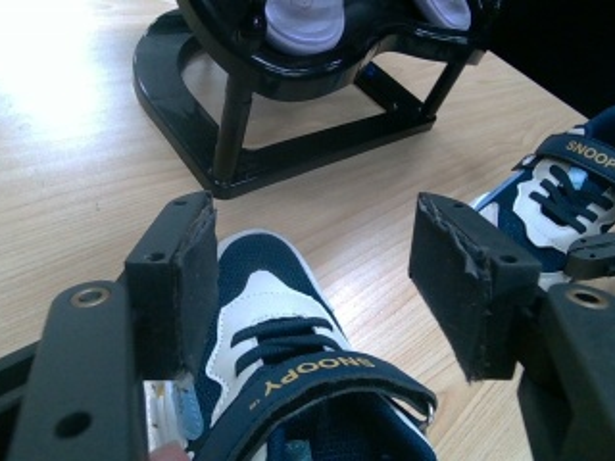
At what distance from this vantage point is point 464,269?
86 mm

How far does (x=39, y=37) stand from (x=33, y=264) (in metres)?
0.239

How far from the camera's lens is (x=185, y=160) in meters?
0.299

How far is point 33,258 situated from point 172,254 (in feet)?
0.629

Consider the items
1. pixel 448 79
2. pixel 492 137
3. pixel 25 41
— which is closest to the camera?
pixel 25 41

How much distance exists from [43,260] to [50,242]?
0.012m

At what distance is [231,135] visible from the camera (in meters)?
0.258

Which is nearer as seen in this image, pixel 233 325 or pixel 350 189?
pixel 233 325

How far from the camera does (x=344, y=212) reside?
1.052 feet

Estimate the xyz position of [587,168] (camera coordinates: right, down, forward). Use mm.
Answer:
(196, -44, 301)

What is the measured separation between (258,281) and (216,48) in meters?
0.125

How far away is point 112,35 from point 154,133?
0.144 metres

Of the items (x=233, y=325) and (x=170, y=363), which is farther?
(x=233, y=325)

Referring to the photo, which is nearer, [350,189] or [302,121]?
[350,189]

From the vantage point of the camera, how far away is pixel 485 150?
44.6cm

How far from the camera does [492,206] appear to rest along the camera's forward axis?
0.312 m

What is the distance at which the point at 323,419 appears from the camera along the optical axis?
0.474ft

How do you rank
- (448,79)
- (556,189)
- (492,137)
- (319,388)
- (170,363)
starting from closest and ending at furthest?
(170,363) < (319,388) < (556,189) < (448,79) < (492,137)

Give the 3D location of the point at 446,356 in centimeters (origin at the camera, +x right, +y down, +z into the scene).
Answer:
(8.7, 7.9, 26.5)

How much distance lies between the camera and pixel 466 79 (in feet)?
1.797

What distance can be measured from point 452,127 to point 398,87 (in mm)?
73

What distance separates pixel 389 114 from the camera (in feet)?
1.346

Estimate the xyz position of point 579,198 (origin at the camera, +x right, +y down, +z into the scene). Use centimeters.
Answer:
(19.1, -2.2, 30.1)
